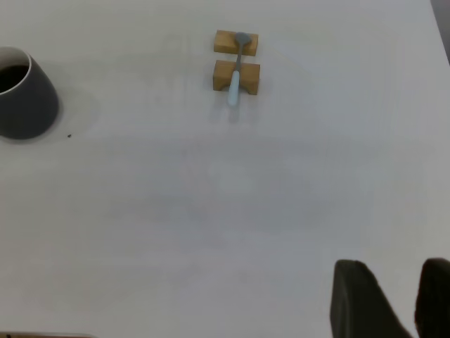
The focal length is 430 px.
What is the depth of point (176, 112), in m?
0.574
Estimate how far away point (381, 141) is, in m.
0.554
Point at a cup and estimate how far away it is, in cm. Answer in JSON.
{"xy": [24, 103], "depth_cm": 50.8}
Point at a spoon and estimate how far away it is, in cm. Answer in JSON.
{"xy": [236, 89], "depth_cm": 56.9}
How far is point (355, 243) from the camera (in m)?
0.487
